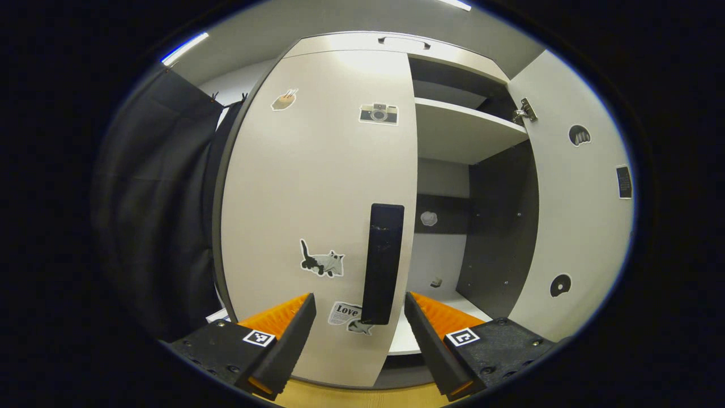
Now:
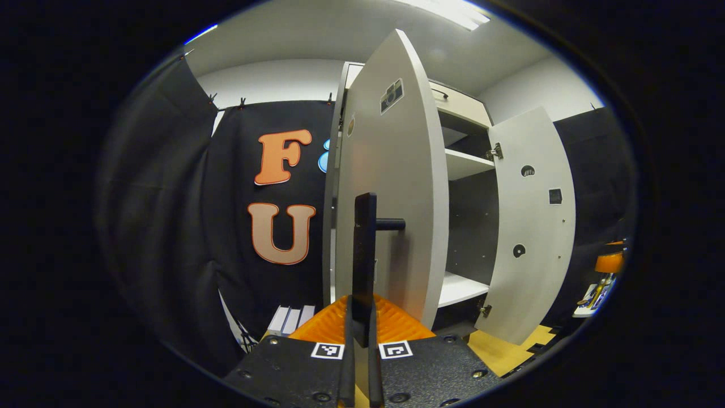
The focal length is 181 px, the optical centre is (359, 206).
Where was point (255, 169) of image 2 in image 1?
hidden
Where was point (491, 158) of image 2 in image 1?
[521, 122]
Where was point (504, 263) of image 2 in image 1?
[533, 298]
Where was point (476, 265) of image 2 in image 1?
[494, 292]
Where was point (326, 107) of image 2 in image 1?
hidden
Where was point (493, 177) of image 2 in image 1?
[527, 152]
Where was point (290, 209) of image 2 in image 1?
hidden
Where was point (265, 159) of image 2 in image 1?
hidden
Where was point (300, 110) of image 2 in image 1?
hidden
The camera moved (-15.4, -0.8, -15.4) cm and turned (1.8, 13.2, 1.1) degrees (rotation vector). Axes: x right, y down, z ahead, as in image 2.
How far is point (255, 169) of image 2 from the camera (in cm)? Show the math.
Match in image 1: hidden, so can't triangulate
Depth ≈ 75.4 cm
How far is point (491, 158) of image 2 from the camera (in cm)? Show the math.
Match in image 1: (521, 122)
Lens distortion: too large to triangulate
Depth ≈ 43.3 cm
